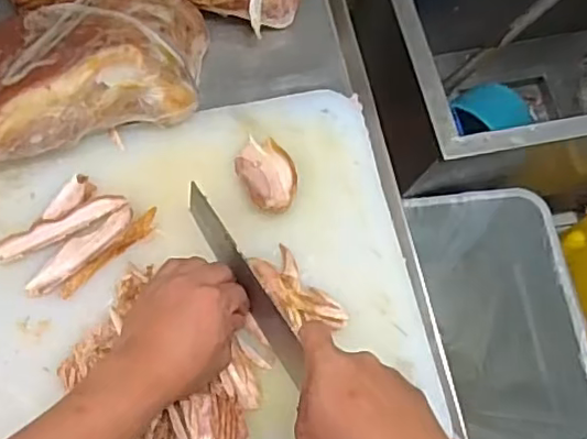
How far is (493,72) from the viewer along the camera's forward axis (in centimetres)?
132.7

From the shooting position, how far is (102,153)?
1.856 ft

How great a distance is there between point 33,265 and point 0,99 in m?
0.143

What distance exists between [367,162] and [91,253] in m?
0.262

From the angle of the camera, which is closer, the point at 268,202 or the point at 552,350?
the point at 268,202

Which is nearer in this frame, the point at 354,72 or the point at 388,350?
the point at 388,350

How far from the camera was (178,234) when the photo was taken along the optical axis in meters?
0.560

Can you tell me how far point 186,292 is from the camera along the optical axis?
18.11 inches

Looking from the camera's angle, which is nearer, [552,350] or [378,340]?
[378,340]

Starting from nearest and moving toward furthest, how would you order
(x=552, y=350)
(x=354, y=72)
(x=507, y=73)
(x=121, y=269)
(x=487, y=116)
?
(x=121, y=269) < (x=354, y=72) < (x=552, y=350) < (x=487, y=116) < (x=507, y=73)

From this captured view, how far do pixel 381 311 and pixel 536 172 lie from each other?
787 mm

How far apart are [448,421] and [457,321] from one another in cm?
74.6

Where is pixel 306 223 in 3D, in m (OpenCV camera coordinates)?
(0.009, 0.004, 0.574)

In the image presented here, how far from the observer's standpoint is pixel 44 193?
550 millimetres

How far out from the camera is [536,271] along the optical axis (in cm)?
104.2

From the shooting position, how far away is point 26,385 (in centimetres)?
49.7

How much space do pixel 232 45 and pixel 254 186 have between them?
173 millimetres

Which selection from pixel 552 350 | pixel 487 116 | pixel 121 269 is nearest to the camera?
pixel 121 269

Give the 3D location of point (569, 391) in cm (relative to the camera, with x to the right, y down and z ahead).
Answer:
(38.7, 24.8, 99.5)

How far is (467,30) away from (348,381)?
85.5cm

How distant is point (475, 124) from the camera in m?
1.076

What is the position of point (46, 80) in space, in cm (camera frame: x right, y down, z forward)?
(-20.2, -11.4, 50.5)

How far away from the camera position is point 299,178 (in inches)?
23.01
